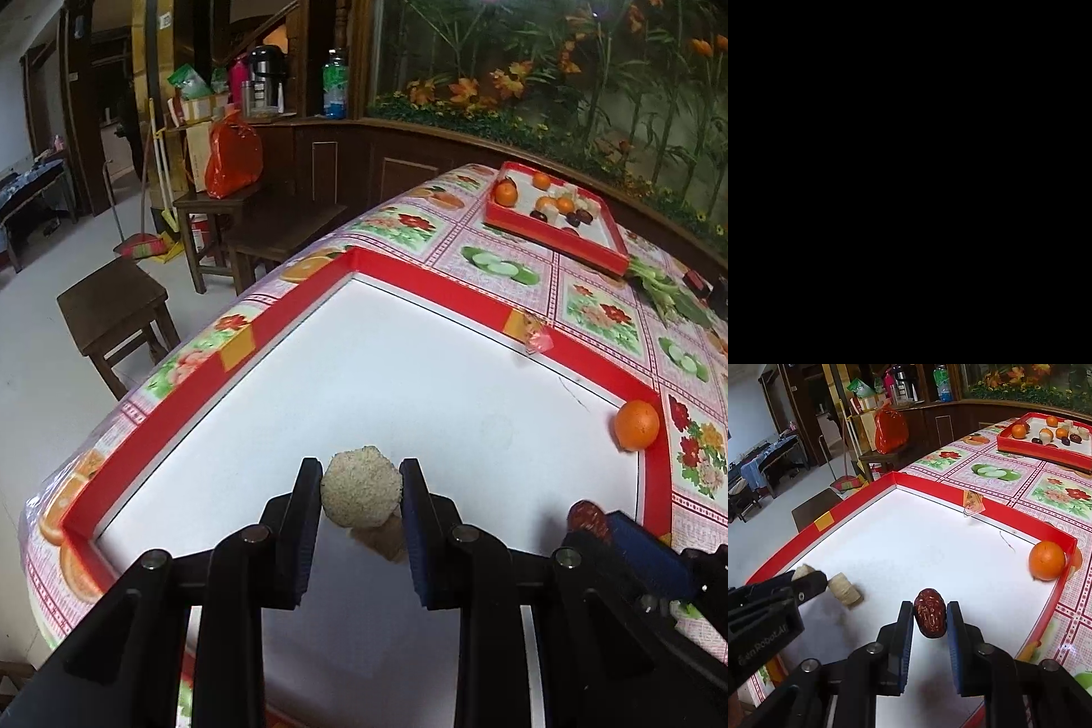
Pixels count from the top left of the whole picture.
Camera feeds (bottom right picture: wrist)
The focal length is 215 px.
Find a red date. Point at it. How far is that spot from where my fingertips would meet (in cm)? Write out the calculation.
Where the fingertips would meet: at (930, 613), depth ≈ 12.9 cm
Red date: at (930, 618), depth ≈ 11.1 cm
Forward = object depth - fingertip depth = 11.1 - 12.9 = -1.8 cm
Right of the fingertips ≈ 0.0 cm
Down from the fingertips ≈ -0.3 cm
Total distance = √(forward² + right² + down²) = √((-1.8)² + 0.0² + (-0.3)²) = 1.8 cm
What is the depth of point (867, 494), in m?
0.27
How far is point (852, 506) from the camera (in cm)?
25.5
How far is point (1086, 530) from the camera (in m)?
0.19
